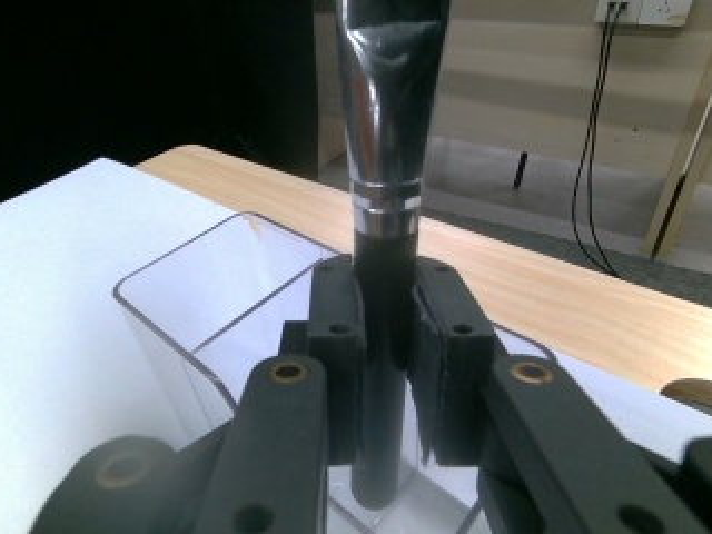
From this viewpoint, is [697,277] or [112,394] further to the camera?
[697,277]

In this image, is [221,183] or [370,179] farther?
[221,183]

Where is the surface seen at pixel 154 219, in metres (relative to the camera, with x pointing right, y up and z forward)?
(-0.164, 0.039, 0.387)

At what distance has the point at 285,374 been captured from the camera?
2.73 inches

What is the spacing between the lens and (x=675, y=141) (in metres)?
1.135

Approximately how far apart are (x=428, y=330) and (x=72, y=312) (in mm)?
296

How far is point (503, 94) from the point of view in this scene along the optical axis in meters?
1.286

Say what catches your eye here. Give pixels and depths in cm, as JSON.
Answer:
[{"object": "silver ferrule", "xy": [381, 134], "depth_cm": 7.2}]

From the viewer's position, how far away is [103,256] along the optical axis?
351mm

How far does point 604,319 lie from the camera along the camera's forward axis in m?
0.297

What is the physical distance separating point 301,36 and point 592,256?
0.986 metres

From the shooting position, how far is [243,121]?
1.079m

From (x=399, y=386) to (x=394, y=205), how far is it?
3.7cm

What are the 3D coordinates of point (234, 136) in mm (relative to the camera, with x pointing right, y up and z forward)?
(-273, 292, 1073)

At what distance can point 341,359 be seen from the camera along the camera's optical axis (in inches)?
2.88

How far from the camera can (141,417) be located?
0.775 ft

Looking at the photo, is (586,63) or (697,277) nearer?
(586,63)

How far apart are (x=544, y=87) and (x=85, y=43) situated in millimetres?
1021
